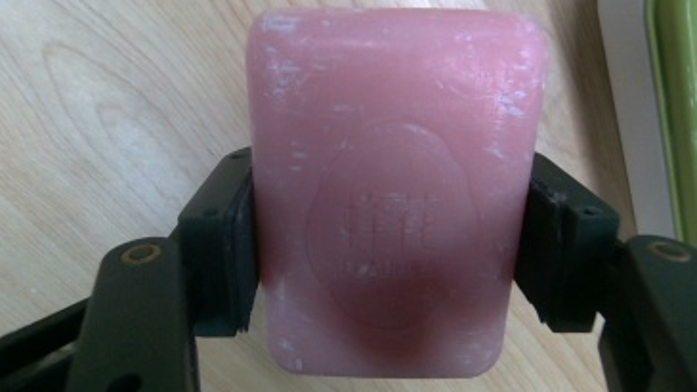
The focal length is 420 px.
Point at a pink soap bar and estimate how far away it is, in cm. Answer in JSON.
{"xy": [398, 90], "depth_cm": 6.9}
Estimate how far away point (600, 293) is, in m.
0.072
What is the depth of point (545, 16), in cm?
12.9
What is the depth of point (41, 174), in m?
0.132
